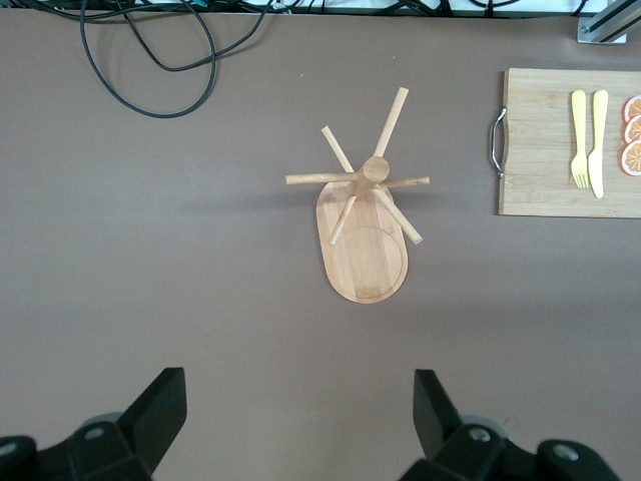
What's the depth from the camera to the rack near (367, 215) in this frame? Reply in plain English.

The estimated depth of the rack near (367, 215) from the camera is 64 cm.

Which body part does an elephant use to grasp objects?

An elephant uses its trunk to grasp objects.

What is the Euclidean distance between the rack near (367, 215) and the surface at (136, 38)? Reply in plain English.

The rack near (367, 215) and the surface at (136, 38) sit about 48 cm from each other.

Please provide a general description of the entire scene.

The photo looks down on a grey surface with a wooden stand that has several pegs and an oval base near the centre. A light wooden board with a fork, a knife and citrus slices on it lies at the right, while dark cables run along the top. Two black gripper parts are visible at the bottom corners.

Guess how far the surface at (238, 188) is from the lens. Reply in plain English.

The distance between the lens and the surface at (238, 188) is 65 cm.

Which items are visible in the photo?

Pegged wooden stand, board, fork, knife, citrus slices, cables, black gripper parts, metal bracket

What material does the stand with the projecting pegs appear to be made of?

The stand appears to be made of light-coloured wood.

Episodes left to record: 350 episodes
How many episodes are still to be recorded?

350 episodes

